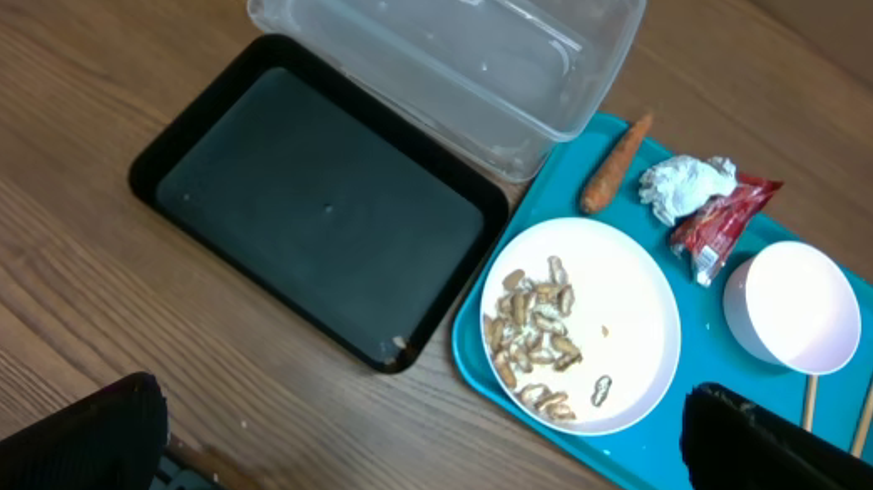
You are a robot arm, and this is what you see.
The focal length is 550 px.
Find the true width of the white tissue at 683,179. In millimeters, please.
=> 52 mm
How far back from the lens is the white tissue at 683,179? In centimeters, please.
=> 51 cm
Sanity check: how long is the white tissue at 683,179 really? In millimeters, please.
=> 85 mm
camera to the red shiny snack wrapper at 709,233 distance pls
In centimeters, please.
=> 51 cm
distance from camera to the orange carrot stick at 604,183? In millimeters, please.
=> 506 mm
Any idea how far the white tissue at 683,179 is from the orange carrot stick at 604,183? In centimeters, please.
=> 8 cm
